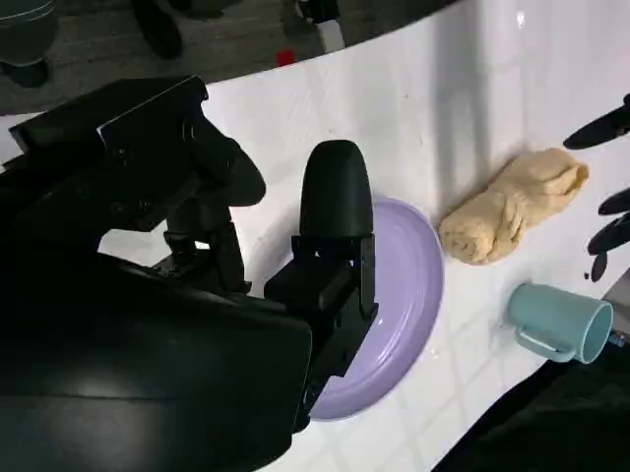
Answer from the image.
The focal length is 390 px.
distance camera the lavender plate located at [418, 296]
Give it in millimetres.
394 millimetres
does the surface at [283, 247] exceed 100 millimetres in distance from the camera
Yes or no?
Yes
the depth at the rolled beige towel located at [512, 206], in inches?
14.6 inches
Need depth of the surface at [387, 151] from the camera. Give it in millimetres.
344 millimetres
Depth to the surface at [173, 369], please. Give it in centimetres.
6.1 centimetres
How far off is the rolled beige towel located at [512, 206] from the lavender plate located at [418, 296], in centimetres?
12.7 centimetres
